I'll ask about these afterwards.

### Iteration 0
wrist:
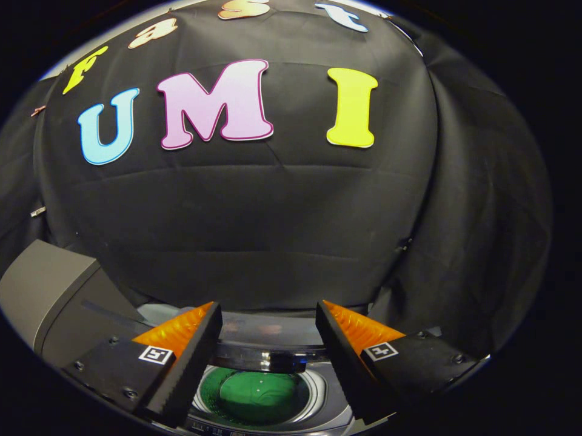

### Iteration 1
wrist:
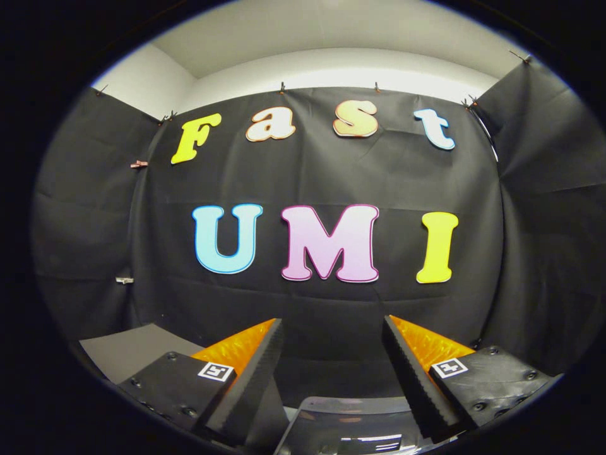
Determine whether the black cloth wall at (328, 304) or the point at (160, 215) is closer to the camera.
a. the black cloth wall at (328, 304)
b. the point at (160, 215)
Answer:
a.
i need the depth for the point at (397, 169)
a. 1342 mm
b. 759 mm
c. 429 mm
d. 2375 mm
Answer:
b.
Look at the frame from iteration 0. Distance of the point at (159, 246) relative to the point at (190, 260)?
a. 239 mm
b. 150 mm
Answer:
b.
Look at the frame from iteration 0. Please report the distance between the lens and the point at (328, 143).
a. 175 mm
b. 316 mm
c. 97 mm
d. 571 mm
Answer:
d.
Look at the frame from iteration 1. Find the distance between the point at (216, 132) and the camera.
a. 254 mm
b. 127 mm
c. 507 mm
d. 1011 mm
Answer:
d.
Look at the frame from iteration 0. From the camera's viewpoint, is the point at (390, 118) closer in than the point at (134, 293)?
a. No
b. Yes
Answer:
b.
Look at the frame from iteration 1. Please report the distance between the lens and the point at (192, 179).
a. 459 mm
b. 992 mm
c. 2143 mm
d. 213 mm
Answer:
b.
